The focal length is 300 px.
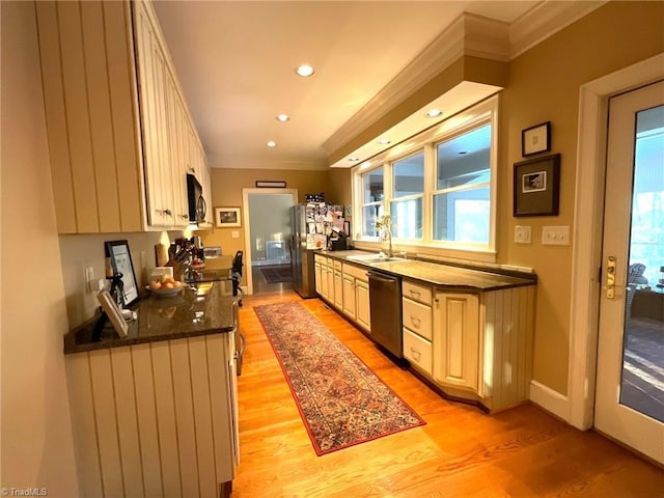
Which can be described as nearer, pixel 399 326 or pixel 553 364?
pixel 553 364

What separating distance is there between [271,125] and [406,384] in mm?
3406

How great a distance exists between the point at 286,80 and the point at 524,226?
2.34 metres

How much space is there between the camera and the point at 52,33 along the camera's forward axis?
1118 millimetres

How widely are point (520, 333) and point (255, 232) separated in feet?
28.6

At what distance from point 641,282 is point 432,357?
130 centimetres

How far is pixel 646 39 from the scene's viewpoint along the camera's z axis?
1479 millimetres

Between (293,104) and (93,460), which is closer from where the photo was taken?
(93,460)

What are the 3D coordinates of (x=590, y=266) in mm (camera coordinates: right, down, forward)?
(1541, 102, 1760)

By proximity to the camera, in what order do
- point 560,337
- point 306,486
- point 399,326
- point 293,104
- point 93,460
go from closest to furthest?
point 93,460 → point 306,486 → point 560,337 → point 399,326 → point 293,104

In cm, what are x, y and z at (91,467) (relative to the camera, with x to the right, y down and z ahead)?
(-101, 92, 125)

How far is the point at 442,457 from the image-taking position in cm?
169

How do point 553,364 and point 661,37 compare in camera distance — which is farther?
point 553,364

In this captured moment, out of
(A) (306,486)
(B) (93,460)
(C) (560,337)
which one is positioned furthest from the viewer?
(C) (560,337)

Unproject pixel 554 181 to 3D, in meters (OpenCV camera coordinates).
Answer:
(1.44, -0.44, 1.91)

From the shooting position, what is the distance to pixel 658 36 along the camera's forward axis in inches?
56.6

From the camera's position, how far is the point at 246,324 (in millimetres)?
4012

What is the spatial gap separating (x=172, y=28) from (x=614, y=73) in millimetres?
2636

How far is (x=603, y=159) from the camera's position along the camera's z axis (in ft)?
5.61

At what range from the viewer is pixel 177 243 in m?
3.30

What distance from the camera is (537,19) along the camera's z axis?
6.23ft

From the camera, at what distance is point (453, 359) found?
2137 millimetres

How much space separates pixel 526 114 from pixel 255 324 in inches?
144
